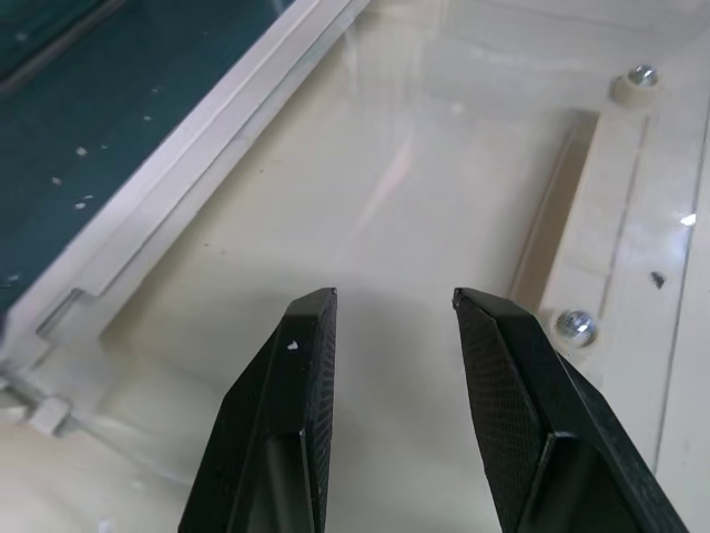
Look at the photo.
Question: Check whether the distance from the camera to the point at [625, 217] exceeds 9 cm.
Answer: yes

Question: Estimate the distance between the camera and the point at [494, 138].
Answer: 17.7 cm

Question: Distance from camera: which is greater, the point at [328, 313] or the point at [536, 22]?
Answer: the point at [536, 22]

